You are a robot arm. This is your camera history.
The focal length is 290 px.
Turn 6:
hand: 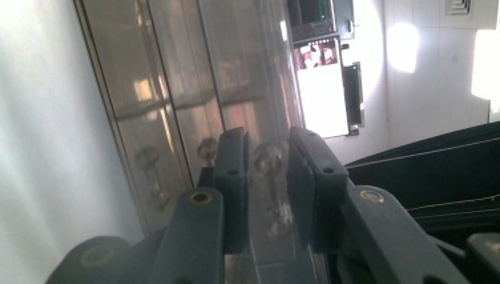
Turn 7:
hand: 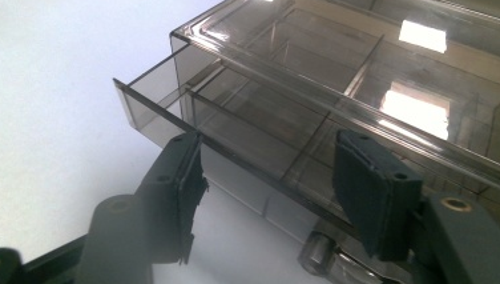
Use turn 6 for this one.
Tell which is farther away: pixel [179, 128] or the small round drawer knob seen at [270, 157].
Pixel [179, 128].
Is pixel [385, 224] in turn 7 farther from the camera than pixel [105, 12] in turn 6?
No.
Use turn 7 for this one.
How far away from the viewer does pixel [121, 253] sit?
2.0 inches.
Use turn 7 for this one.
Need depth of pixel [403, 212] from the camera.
2.8 inches.
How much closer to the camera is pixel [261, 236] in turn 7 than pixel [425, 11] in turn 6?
114.1 inches.
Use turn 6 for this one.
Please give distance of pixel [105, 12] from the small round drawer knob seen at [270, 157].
4.3 inches.
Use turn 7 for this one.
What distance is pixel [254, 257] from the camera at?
6.9 inches.
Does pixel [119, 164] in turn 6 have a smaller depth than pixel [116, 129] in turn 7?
Yes.
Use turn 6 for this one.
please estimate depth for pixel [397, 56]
143.2 inches.
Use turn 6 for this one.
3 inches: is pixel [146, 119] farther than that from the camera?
Yes.
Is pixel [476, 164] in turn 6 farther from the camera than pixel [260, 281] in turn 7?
Yes.
